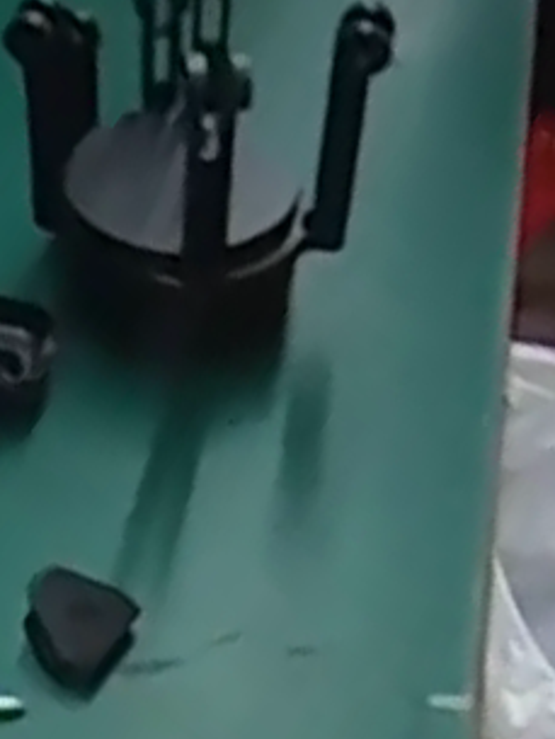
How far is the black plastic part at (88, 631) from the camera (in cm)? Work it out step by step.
Endpoints: (27, 599), (134, 641)
Real span: about 4.1 cm
Span in pixels = sqrt((134 - 27)^2 + (641 - 599)^2) = 115 px
Focal length: about 1580 px
Depth = focal length * real span / span in pixels = 1580 * 4.1 / 115 = 56.3 cm
